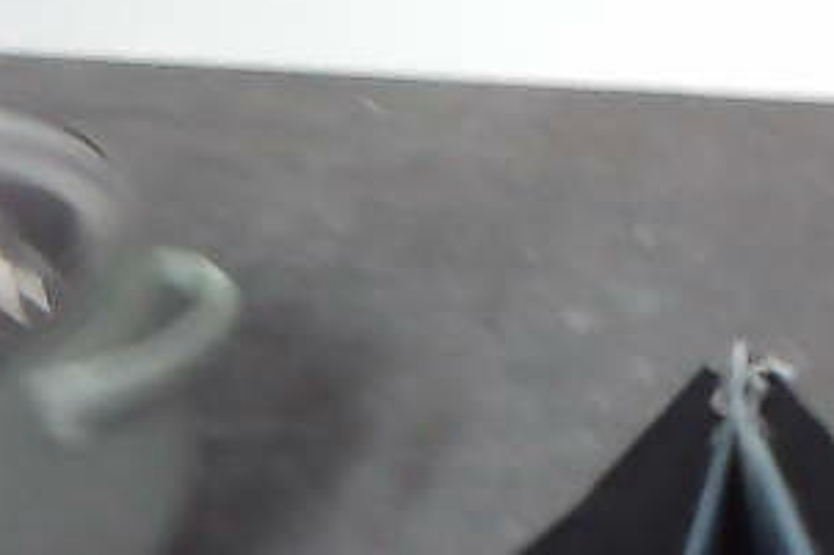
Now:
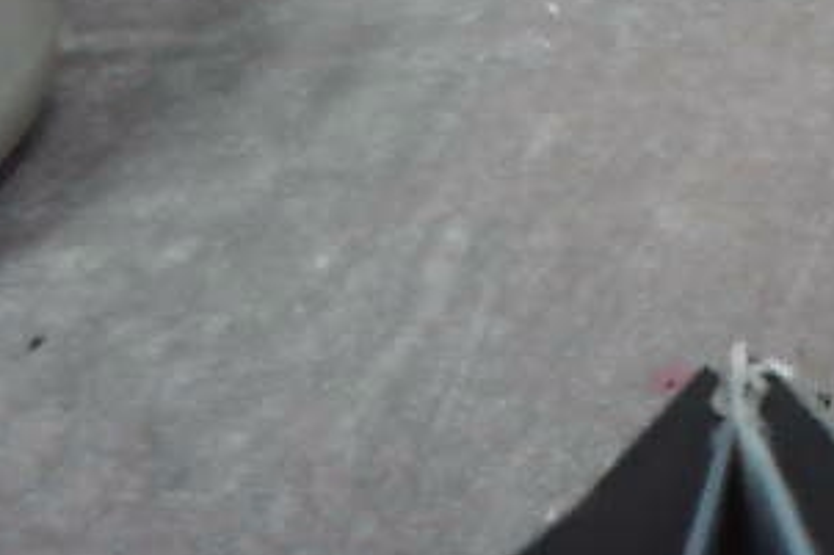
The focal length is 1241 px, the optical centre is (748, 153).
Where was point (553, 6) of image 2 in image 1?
[598, 397]
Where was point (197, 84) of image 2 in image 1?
[301, 477]
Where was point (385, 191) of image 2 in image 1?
out of view
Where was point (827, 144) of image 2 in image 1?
out of view
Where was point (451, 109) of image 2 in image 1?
[512, 513]
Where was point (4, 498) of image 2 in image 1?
out of view
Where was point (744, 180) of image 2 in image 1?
out of view
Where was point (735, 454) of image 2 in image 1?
on the gripper
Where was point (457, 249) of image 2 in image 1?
out of view
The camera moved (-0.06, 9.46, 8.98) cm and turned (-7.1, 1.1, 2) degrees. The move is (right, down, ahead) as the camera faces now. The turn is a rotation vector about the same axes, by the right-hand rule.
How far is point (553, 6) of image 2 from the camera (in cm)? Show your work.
In image 1: (598, 397)
Lens distortion: small
With the camera's turn undone = (598, 397) rotated by (7.1, -1.1, -2) degrees = (582, 246)
Parallax in y = 246 − 6 = 240 px
Pixels from centre = 246 − 153 = 93 px
Depth = (focal length × move down − pixels from centre × move ahead) ÷ parallax = (1241 × 9.46 − 93 × 8.98) ÷ 240 = (11739.86 − 835.14) ÷ 240 = 10904.72 ÷ 240 = 45.4 cm
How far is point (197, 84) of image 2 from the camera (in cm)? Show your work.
In image 1: (301, 477)
Lens distortion: small
With the camera's turn undone = (301, 477) rotated by (7.1, -1.1, -2) degrees = (294, 334)
Parallax in y = 334 − 84 = 250 px
Pixels from centre = 334 − 153 = 181 px
Depth = (focal length × move down − pixels from centre × move ahead) ÷ parallax = (1241 × 9.46 − 181 × 8.98) ÷ 250 = (11739.86 − 1625.38) ÷ 250 = 10114.48 ÷ 250 = 40.5 cm
